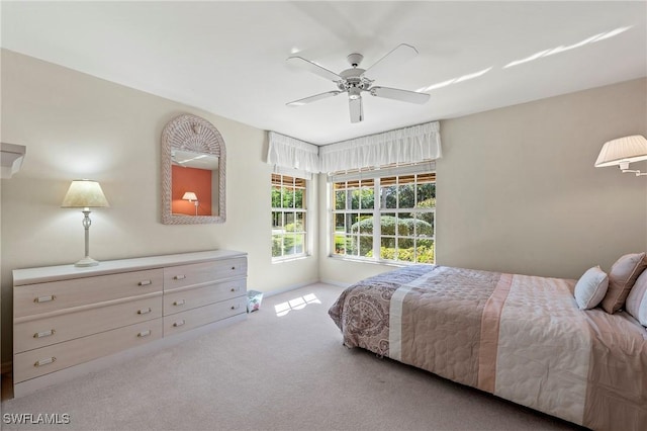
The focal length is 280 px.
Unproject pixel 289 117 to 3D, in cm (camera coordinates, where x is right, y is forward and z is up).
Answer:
(-45, 365, 129)

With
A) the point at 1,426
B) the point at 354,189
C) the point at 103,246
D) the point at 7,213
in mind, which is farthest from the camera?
the point at 354,189

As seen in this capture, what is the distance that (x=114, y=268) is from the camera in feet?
7.70

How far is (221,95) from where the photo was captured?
3020 mm

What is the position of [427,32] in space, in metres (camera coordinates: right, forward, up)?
(0.74, 1.98, 1.31)

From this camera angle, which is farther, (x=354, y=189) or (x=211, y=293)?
(x=354, y=189)

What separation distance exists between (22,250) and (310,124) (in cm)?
326

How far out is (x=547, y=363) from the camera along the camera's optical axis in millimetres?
1693

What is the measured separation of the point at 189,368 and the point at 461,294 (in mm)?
2350

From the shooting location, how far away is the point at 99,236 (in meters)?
2.68

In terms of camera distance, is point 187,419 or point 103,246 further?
point 103,246

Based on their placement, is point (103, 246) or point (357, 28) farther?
point (103, 246)

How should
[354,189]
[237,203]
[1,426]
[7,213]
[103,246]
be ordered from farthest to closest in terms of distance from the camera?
[354,189]
[237,203]
[103,246]
[7,213]
[1,426]

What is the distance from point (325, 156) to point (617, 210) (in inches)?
150

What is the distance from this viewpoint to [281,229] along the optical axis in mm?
4633

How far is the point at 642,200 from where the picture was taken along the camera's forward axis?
2.67 m

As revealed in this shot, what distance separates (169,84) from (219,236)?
184cm

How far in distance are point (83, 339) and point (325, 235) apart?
3607 mm

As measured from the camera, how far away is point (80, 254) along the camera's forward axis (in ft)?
8.46

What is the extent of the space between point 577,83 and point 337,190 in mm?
3416

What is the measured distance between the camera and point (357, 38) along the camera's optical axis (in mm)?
2049

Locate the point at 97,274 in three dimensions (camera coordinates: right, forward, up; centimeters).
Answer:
(-184, 225, -48)

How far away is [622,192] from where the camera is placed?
275 centimetres
